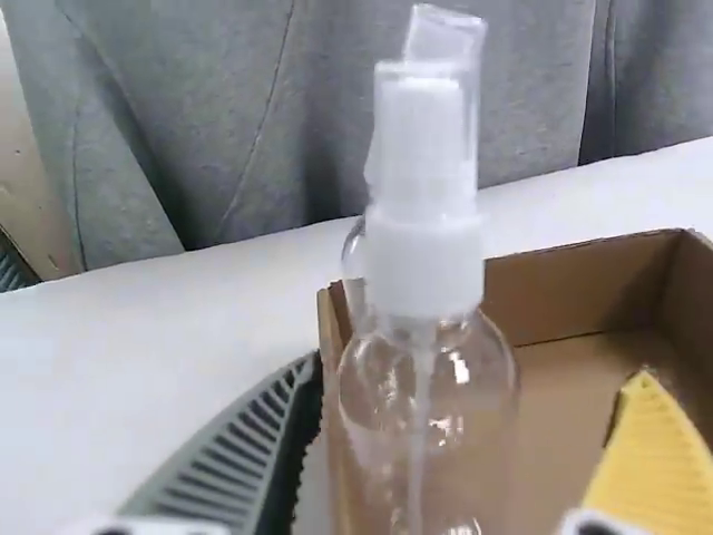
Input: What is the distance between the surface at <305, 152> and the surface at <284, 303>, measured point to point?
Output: 124 millimetres
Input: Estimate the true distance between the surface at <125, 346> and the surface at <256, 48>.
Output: 188 millimetres
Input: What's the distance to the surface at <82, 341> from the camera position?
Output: 268 millimetres
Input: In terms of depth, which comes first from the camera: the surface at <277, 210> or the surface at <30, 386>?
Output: the surface at <30, 386>
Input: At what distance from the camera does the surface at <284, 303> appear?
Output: 277 millimetres
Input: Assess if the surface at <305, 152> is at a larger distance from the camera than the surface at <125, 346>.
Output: yes
